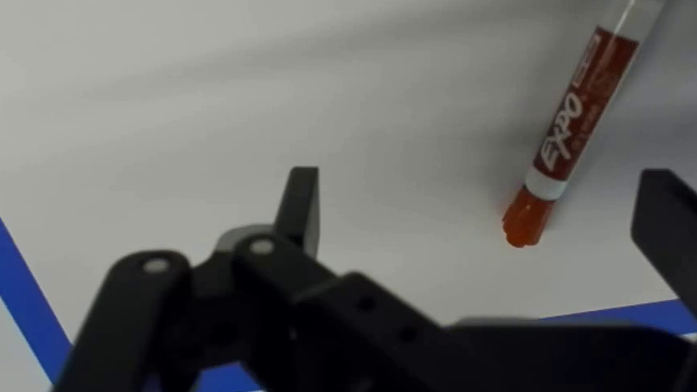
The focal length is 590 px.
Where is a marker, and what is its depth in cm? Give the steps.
Pixel: (611, 51)
Edge pixels: (558, 107), (596, 127)
Size in pixels = √((596 - 558)² + (127 - 107)²) = 43 px
Actual size ≈ 1.7 cm
Depth = focal length × actual size / size in pixels = 590 × 1.7 / 43 = 23.3 cm
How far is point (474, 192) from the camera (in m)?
0.270
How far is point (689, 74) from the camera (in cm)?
24.2
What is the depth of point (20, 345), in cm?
32.5
